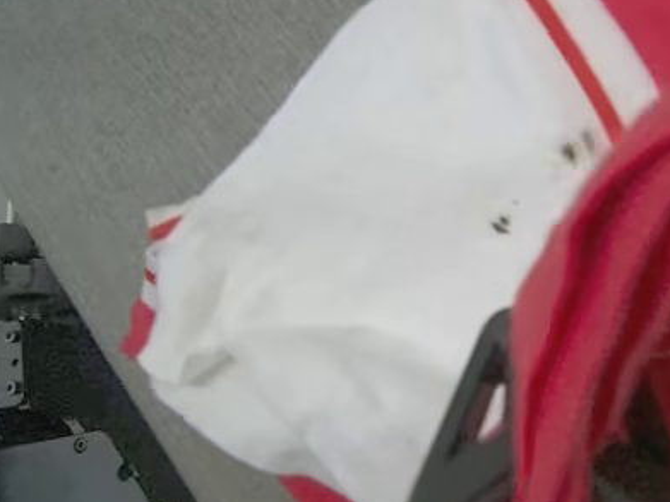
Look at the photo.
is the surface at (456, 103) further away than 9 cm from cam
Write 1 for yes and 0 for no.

1

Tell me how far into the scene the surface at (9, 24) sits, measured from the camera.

Somewhere near 27.3 cm.

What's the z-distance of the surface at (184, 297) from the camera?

Roughly 19.9 cm.

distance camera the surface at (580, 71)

Around 16.4 cm.

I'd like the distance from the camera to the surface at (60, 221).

It's roughly 25.2 cm from the lens.

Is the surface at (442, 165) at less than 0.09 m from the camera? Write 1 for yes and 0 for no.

0

